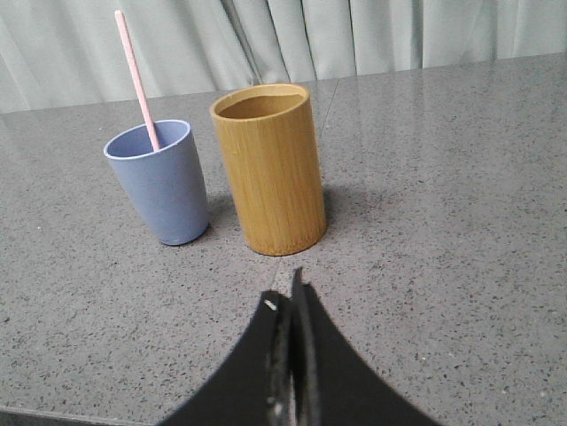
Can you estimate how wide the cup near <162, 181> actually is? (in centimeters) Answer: Close to 6.7 centimeters.
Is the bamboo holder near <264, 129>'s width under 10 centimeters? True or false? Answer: True
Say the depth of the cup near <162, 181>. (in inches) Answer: Roughly 14.9 inches.
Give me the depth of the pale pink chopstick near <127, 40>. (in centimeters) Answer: 37.0 centimeters or so.
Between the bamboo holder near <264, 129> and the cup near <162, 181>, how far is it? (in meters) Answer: It's about 0.113 meters.
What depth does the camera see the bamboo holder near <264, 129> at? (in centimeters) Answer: 32.1 centimeters from the camera.
